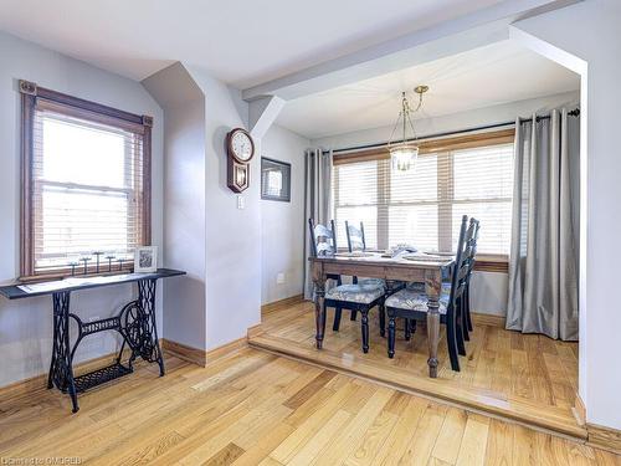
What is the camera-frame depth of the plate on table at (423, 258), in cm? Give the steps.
Edge pixels: (402, 257), (450, 259)
Actual span across the view ≈ 38.2 cm
Span in pixels = √((450 - 402)² + (259 - 257)²) = 48 px
Focal length ≈ 310 px
Depth = focal length · actual span / span in pixels = 310 · 38.2 / 48 = 246.7 cm
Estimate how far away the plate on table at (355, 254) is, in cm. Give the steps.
Edge pixels: (334, 254), (375, 254)
Actual span across the view ≈ 36.7 cm
Span in pixels = 375 - 334 = 41 px
Depth = focal length · actual span / span in pixels = 310 · 36.7 / 41 = 277.5 cm
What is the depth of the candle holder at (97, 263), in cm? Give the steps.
Edge pixels: (100, 251), (96, 272)
Actual span across the view ≈ 16.5 cm
Span in pixels = √((100 - 96)² + (272 - 251)²) = 21 px
Depth = focal length · actual span / span in pixels = 310 · 16.5 / 21 = 243.6 cm
